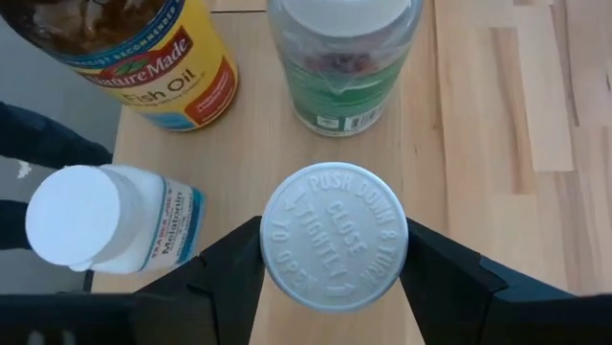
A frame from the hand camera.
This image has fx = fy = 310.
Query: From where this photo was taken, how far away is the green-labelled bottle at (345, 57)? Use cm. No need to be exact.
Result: 12
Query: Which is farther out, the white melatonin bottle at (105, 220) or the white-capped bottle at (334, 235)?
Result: white melatonin bottle
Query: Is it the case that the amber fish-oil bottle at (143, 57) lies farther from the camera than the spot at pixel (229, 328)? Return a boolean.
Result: true
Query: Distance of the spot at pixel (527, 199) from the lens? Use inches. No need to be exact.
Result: 13
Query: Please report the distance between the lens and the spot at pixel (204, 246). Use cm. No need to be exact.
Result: 19
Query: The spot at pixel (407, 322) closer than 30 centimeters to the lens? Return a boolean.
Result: true
